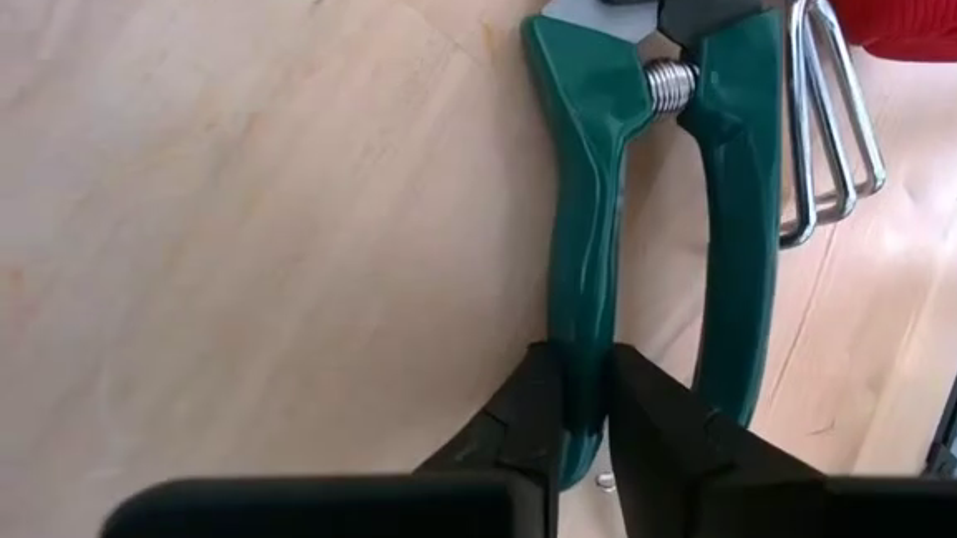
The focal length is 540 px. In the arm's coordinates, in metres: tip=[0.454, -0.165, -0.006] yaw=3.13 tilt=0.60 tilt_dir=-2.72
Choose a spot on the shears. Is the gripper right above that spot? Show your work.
Shears: at (579, 336)
Where the gripper would land: (584, 374)
Error right in the image: about -0.012 m
Error up in the image: about 0.012 m
Image right, in the arm's axes = (cos(yaw), sin(yaw)) = (cos(3.13), sin(3.13)) = (-1.000, 0.012)
Image up, in the arm's axes = (-sin(yaw), cos(yaw)) = (-0.012, -1.000)
Move = error right * image right + error up * image up = -0.012 * (-1.000, 0.012) + 0.012 * (-0.012, -1.000) = (0.012, -0.012) m
Target = tip + move = (0.454, -0.165) + (0.012, -0.012) = (0.466, -0.177) m
Length of the move = sqrt(0.012^2 + (-0.012)^2) = 0.017 m
Lined up (within 0.02 m)? 0.017 < 0.02, so yes
